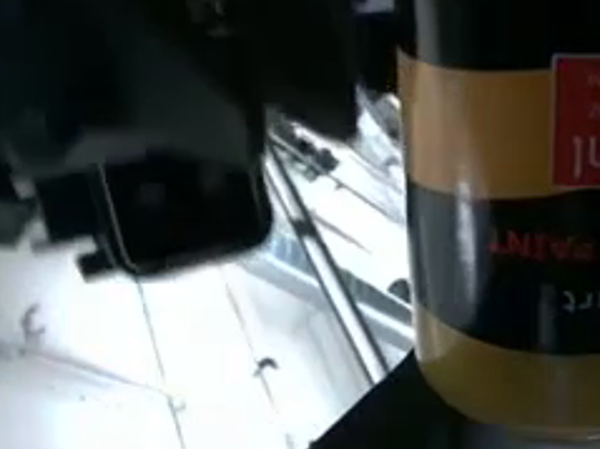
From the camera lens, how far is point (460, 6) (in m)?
0.065

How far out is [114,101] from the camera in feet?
0.612

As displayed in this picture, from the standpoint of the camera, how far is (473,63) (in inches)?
2.58

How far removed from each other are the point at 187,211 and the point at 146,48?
0.299ft

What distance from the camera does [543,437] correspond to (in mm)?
78

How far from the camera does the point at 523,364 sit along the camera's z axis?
2.91 inches

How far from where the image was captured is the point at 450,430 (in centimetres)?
8.7

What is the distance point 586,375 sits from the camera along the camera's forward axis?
7.2cm

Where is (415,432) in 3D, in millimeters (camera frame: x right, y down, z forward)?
(11, 20, 79)

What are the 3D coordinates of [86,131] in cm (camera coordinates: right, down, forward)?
(-4.5, -2.0, 19.4)

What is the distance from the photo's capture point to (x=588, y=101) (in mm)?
62

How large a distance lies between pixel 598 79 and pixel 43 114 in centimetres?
15.4

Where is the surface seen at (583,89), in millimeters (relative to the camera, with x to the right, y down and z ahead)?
(22, -11, 61)

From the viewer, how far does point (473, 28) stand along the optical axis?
0.064 metres

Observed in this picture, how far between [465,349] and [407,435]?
0.010m
